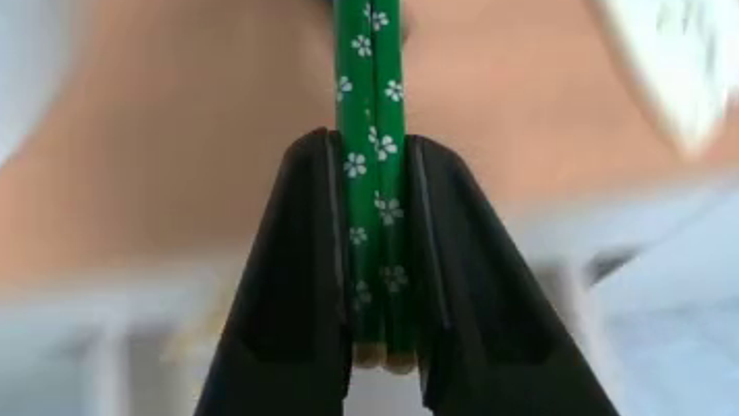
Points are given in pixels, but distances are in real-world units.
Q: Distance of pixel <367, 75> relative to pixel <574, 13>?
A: Straight line: 13.1 cm.
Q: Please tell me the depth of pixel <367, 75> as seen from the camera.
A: Maybe 14.2 cm.
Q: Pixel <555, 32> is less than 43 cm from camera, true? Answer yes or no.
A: Yes
